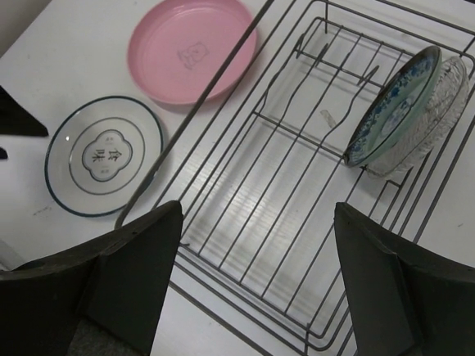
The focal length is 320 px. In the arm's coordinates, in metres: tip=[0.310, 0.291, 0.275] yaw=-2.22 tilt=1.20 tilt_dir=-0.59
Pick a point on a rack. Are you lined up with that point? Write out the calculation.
Rack: pixel (259, 182)
Where the gripper would land, going straight down: (298, 250)
Gap right in the image ≈ -0.049 m
Gap up in the image ≈ 0.087 m
Image right, in the arm's axes = (cos(yaw), sin(yaw)) = (cos(-2.22), sin(-2.22)) = (-0.605, -0.797)
Image up, in the arm's axes = (-sin(yaw), cos(yaw)) = (0.797, -0.605)
Move = gap right × image right + gap up × image up = -0.049 × (-0.605, -0.797) + 0.087 × (0.797, -0.605) = (0.099, -0.014) m
Target = tip + move = (0.310, 0.291) + (0.099, -0.014) = (0.409, 0.277) m
Length of the move = √(0.099² + (-0.014)²) = 0.100 m
Lined up (within 0.02 m)? 0.100 ≥ 0.02, so no
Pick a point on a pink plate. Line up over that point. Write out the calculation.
Pink plate: pixel (184, 38)
Where the gripper would land, going straight down: (298, 250)
Gap right in the image ≈ -0.167 m
Gap up in the image ≈ 0.319 m
Image right, in the arm's axes = (cos(yaw), sin(yaw)) = (cos(-2.22), sin(-2.22)) = (-0.605, -0.797)
Image up, in the arm's axes = (-sin(yaw), cos(yaw)) = (0.797, -0.605)
Move = gap right × image right + gap up × image up = -0.167 × (-0.605, -0.797) + 0.319 × (0.797, -0.605) = (0.355, -0.060) m
Target = tip + move = (0.310, 0.291) + (0.355, -0.060) = (0.665, 0.231) m
Length of the move = √(0.355² + (-0.060)²) = 0.360 m
Lined up already (within 0.02 m)? 0.360 ≥ 0.02, so no
